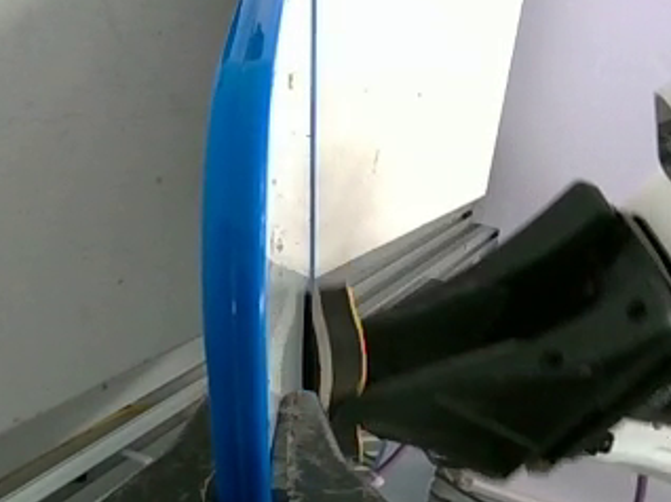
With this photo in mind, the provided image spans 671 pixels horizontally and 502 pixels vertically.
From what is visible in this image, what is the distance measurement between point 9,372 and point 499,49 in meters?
0.553

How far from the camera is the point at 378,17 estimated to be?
44.1 centimetres

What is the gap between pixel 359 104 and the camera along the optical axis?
44.4 centimetres

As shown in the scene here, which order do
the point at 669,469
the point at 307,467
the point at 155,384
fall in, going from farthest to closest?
1. the point at 669,469
2. the point at 155,384
3. the point at 307,467

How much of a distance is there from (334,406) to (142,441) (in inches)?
3.39

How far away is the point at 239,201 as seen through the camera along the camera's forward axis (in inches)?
2.93

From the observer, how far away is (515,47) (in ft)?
2.644

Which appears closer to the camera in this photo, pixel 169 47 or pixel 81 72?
pixel 81 72

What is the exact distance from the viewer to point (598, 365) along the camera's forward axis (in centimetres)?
29.6

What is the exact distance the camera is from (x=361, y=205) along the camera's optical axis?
484 millimetres

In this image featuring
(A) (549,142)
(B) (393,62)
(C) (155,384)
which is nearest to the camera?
(C) (155,384)

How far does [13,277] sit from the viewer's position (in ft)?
0.758

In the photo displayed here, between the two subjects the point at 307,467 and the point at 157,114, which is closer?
the point at 307,467

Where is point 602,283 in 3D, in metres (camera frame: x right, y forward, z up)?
(0.102, 0.322, -0.013)

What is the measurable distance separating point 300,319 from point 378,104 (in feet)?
0.665

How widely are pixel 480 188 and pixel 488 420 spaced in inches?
18.12

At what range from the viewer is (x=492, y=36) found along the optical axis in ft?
2.188

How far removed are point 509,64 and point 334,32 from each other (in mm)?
388

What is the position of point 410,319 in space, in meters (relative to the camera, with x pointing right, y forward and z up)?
(0.029, 0.328, -0.027)

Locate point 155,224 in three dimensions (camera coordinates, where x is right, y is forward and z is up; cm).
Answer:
(-6.4, 29.2, 0.9)

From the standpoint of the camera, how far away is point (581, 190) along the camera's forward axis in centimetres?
32.6

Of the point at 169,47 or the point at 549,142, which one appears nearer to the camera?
the point at 169,47
